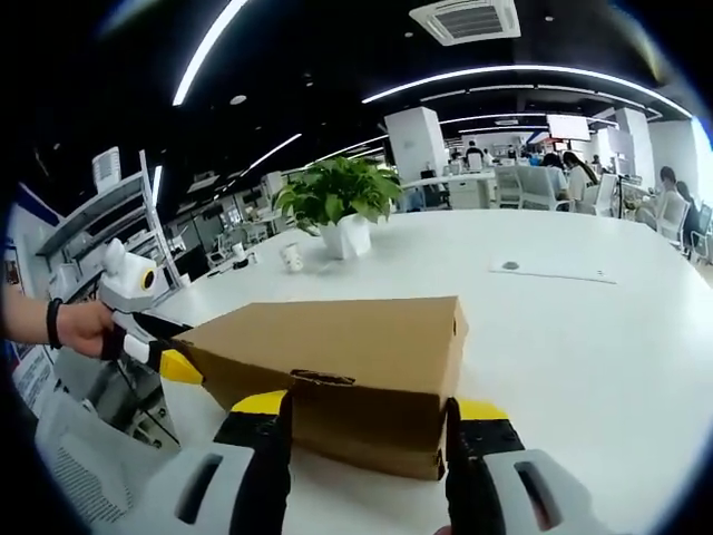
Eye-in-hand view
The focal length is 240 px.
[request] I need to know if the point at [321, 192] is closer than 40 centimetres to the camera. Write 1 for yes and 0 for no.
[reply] 0
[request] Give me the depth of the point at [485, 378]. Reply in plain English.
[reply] The estimated depth of the point at [485, 378] from the camera is 22.4 centimetres.
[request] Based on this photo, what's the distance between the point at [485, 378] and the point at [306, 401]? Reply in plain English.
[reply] Between the point at [485, 378] and the point at [306, 401], the distance is 19.9 centimetres.
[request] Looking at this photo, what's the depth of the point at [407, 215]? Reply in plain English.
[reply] The point at [407, 215] lies at roughly 109.7 centimetres from the camera.
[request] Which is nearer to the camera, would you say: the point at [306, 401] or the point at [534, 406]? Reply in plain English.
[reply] For the point at [306, 401] versus the point at [534, 406], closer to the camera is the point at [306, 401].
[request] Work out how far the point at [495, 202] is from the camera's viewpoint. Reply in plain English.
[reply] Relative to the camera, the point at [495, 202] sits at a depth of 279.6 centimetres.
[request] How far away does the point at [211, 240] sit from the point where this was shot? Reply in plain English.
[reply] The camera sees the point at [211, 240] at a depth of 529.5 centimetres.
